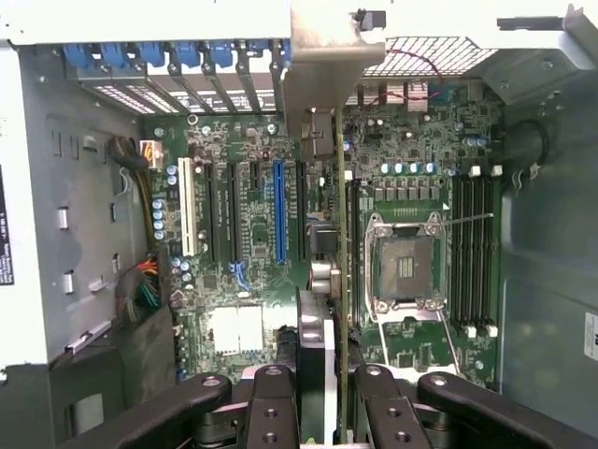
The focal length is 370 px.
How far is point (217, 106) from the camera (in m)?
0.299
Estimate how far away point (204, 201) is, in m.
0.331
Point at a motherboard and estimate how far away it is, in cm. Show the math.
Pixel: (239, 200)
Edge pixels: (154, 229), (498, 235)
Size in pixels = √((498 − 154)² + (235 − 229)²) = 344 px
Physical size ≈ 31.6 cm
Depth = focal length × physical size ÷ size in pixels = 370 × 31.6 ÷ 344 = 34.0 cm
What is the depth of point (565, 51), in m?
0.199
